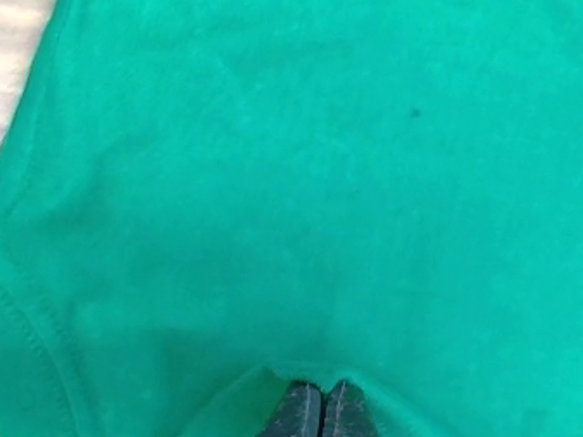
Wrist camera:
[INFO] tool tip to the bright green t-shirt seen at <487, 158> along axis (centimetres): 11
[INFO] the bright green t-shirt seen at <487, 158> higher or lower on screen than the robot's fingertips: higher
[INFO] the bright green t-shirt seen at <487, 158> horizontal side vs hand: right
